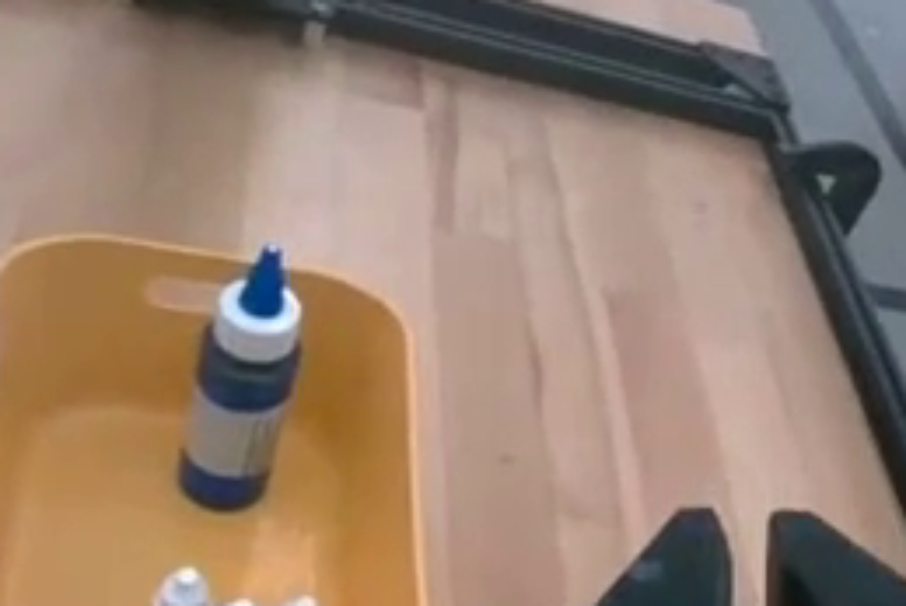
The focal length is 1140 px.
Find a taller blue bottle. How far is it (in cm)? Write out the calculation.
Position in the image: (250, 352)
Opposite edges: (196, 367), (292, 388)
Size in pixels = √((292 − 196)² + (388 − 367)²) = 98 px
Real size ≈ 3.3 cm
Depth = focal length × real size ÷ size in pixels = 1140 × 3.3 ÷ 98 = 38.4 cm
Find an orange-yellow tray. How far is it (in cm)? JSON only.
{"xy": [71, 530], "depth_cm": 40.7}
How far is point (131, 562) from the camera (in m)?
0.408
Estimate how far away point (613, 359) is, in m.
0.588
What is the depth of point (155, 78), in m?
0.606
